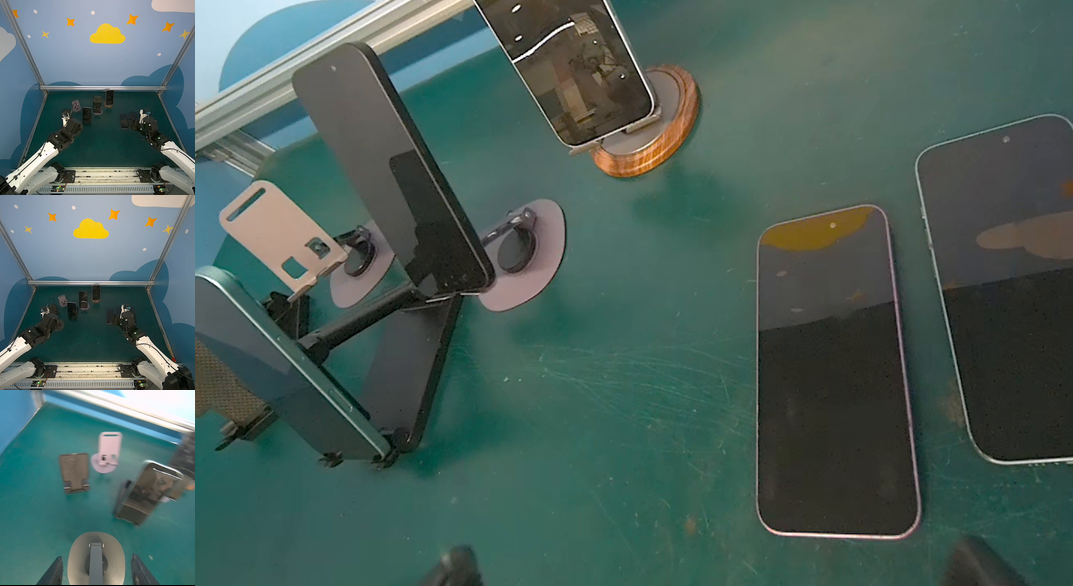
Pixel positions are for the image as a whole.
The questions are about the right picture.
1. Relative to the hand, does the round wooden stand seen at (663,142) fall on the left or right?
left
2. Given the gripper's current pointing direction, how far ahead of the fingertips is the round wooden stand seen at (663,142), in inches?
12.2
